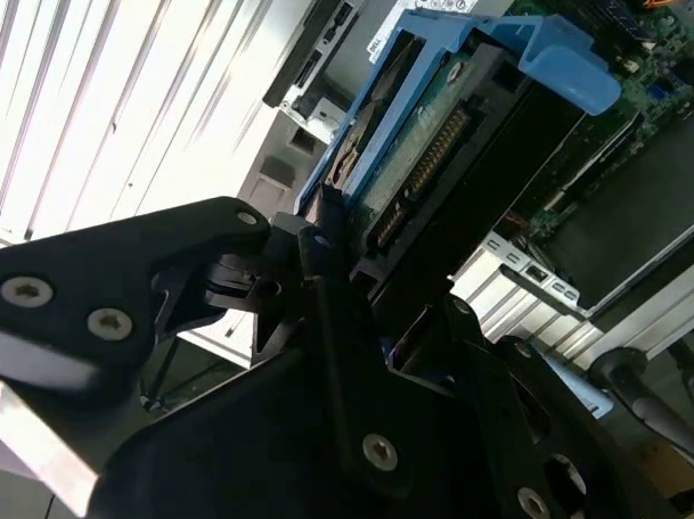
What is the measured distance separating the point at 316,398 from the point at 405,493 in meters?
0.020

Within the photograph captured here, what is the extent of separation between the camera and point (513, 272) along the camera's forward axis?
417 mm

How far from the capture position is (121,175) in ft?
1.687

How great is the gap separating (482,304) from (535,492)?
1.854 feet

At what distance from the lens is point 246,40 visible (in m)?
0.444

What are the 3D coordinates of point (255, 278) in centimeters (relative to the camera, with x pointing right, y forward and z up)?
(-2.2, 10.9, -0.5)

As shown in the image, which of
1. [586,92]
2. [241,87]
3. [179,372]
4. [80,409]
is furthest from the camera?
[179,372]

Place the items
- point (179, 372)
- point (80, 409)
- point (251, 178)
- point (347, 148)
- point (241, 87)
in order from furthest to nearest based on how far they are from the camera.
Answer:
point (179, 372), point (251, 178), point (241, 87), point (347, 148), point (80, 409)

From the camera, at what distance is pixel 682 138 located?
0.443m

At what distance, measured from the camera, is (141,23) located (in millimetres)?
434

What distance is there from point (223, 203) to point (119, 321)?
0.048 meters

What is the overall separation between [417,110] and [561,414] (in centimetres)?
9.3

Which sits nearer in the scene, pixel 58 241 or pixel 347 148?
pixel 58 241

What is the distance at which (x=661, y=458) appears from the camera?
1952 millimetres

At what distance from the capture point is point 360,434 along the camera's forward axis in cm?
6.6

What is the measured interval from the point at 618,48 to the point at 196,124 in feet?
1.404

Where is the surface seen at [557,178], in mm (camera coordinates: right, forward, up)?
(206, 444, 80)

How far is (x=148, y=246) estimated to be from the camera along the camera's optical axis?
0.284 feet

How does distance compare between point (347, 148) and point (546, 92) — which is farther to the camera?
point (347, 148)

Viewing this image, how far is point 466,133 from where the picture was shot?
11.1 centimetres

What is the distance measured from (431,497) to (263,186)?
1.489ft

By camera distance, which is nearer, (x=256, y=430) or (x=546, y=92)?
(x=256, y=430)

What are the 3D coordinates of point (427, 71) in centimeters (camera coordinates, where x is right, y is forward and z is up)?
(2.5, 13.8, 5.7)
